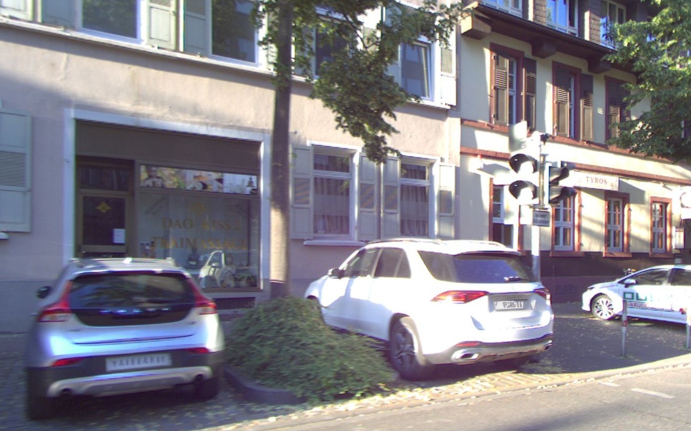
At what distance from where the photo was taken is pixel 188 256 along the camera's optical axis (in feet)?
38.9

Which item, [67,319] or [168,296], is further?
[168,296]

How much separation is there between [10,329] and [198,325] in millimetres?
6855

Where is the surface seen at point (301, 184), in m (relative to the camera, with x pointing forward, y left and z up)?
(12.70, 1.06, 0.72)

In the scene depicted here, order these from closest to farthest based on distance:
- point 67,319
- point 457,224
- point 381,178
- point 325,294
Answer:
point 67,319 < point 325,294 < point 381,178 < point 457,224

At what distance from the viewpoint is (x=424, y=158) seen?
48.3 ft

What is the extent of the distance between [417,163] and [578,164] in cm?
639

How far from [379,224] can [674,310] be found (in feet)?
23.6

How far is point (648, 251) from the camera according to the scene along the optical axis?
1910 centimetres

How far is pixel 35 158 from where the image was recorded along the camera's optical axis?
10295 mm

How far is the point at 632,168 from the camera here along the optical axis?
61.8 ft

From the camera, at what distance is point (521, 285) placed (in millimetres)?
6258

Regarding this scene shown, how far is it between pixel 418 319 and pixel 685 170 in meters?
19.6

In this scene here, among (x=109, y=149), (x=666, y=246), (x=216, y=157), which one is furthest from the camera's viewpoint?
(x=666, y=246)

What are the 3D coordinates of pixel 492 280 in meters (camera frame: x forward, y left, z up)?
(6.10, -1.78, -0.76)

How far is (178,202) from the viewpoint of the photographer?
40.3ft

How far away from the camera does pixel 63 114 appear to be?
10.5 m

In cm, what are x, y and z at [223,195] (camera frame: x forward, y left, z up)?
(1273, 295, 45)

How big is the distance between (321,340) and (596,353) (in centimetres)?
458

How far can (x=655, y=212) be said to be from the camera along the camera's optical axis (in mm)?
20192

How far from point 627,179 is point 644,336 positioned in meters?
11.0

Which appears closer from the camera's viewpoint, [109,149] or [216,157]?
[109,149]
